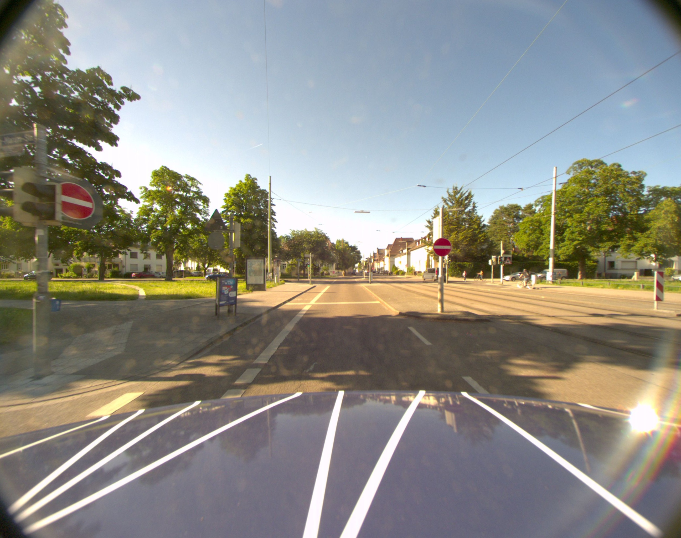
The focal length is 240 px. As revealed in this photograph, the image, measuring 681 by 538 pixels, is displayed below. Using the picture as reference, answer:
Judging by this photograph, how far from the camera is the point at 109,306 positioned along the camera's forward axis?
10107 millimetres

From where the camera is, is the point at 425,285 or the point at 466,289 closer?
the point at 466,289

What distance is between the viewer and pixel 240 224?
28549mm

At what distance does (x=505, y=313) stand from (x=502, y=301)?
12.8 feet

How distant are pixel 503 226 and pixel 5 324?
2942 inches

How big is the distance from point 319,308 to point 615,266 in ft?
197

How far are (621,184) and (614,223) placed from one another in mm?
5327

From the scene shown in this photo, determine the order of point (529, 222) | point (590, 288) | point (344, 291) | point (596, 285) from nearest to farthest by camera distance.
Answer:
point (344, 291), point (590, 288), point (596, 285), point (529, 222)

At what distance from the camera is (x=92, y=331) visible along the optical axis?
21.0ft

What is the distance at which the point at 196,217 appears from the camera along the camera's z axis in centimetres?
3186

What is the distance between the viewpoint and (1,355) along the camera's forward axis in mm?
4834

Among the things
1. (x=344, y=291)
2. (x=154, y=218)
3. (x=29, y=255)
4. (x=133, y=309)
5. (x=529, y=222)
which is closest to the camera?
(x=29, y=255)

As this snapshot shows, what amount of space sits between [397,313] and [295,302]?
5750 millimetres

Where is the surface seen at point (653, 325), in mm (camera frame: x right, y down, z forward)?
(8853, 1518, 6804)

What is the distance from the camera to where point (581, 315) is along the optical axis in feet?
26.8

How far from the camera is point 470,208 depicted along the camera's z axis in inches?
1826

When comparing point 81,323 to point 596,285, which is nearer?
point 81,323

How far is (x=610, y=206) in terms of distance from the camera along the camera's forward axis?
26500 millimetres

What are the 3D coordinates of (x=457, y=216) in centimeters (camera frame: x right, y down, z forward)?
(2189, -1045, 4529)

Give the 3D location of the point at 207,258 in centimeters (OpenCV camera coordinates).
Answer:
(-2653, -265, 4706)

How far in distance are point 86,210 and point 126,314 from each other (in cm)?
581

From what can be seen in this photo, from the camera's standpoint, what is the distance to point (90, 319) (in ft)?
25.1
